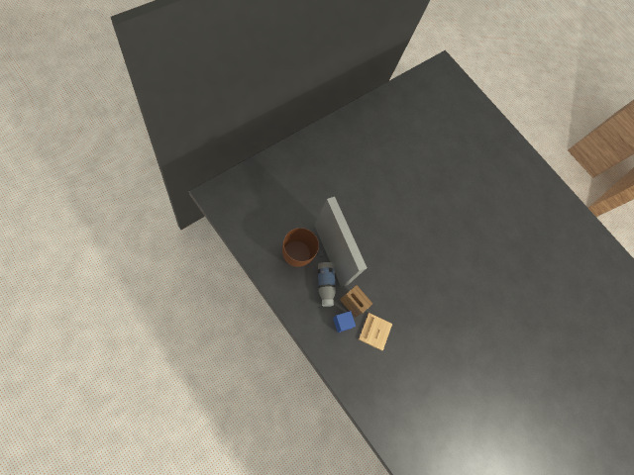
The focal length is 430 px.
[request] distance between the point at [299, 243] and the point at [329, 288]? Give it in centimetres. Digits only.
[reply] 15.2
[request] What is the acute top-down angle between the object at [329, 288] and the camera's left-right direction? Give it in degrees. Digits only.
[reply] 88
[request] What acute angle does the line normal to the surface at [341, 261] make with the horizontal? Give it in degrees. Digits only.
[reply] 0
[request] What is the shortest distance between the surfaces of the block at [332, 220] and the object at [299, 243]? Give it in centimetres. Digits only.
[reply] 3.3
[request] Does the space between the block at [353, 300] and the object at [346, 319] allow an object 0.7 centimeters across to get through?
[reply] yes
